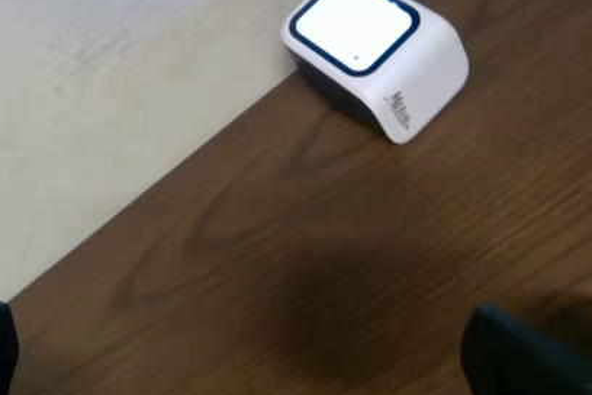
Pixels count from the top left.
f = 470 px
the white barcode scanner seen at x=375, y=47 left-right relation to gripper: Right
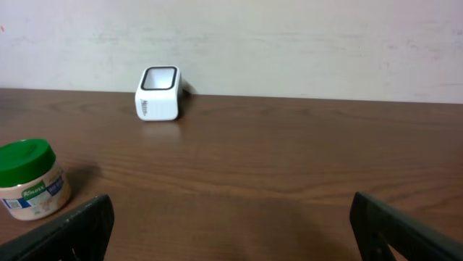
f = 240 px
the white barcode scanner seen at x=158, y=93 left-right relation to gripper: Left
